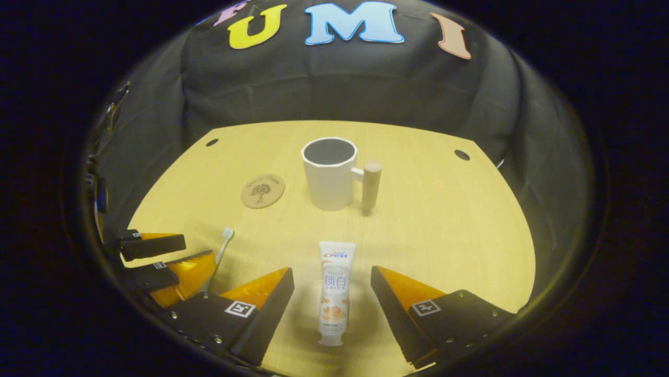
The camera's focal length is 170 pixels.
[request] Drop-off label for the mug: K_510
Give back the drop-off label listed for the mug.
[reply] K_510
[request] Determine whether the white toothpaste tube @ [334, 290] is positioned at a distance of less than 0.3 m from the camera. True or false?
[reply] true
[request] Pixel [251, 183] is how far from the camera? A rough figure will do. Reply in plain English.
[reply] Pixel [251, 183] sits about 0.32 m away.
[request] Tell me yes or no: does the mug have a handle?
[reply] Yes, it has one.
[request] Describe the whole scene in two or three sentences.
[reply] A wide fisheye view shows a light wooden table holding a white mug, a round coaster with a tree design, a toothpaste tube and a toothbrush. Black gripper parts with orange fingers reach in from the lower edge and the left side. Behind the table, large colorful letters hang on a dark cloth backdrop.
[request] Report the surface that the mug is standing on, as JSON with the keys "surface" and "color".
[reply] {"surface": "wooden table", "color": "light yellowish tan"}
